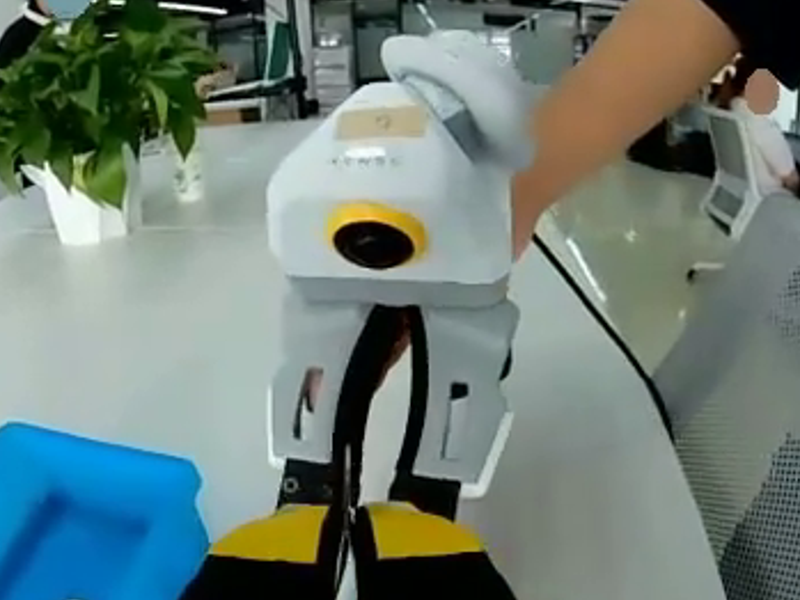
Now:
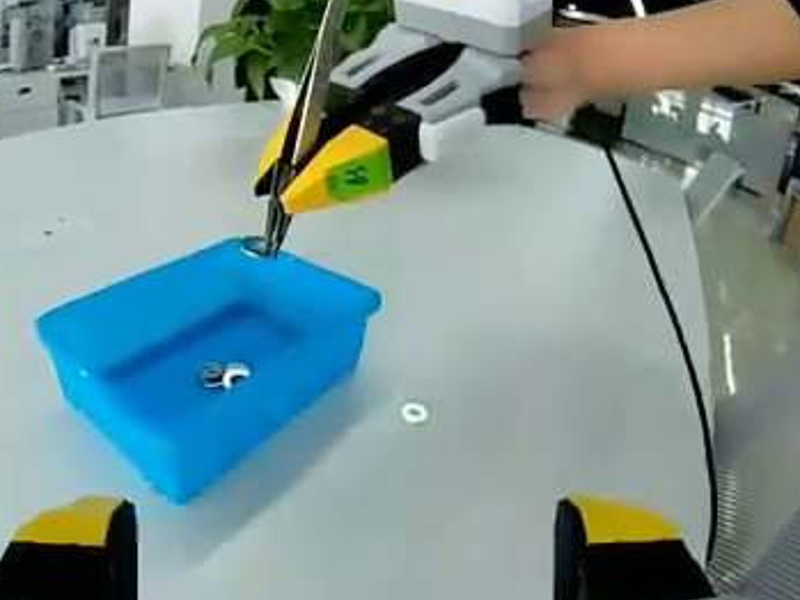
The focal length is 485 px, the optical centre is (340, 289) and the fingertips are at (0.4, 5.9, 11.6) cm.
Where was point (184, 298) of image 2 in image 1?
out of view
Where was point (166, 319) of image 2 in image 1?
out of view
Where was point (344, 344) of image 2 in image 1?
[182, 552]
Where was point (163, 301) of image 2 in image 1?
out of view
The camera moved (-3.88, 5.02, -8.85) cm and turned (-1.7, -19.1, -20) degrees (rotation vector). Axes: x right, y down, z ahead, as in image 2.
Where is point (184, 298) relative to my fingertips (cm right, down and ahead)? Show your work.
Same point in image 1: out of view, so can't triangulate
Estimated depth ≈ 30.9 cm
Right of the camera ≈ -10.3 cm
Down from the camera ≈ 0.6 cm
Offset = (right, down, depth) − fingertips = (-10.3, 0.6, 30.9) − (0.4, 5.9, 11.6) = (-10.7, -5.3, 19.3) cm
Between the fingers? no
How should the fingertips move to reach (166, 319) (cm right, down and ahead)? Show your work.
Same point in image 1: out of view, so can't triangulate
Estimated depth ≈ 30.0 cm
Right of the camera ≈ -11.3 cm
Down from the camera ≈ 1.9 cm
Offset = (right, down, depth) − fingertips = (-11.3, 1.9, 30.0) − (0.4, 5.9, 11.6) = (-11.7, -4.0, 18.4) cm
Between the fingers? no
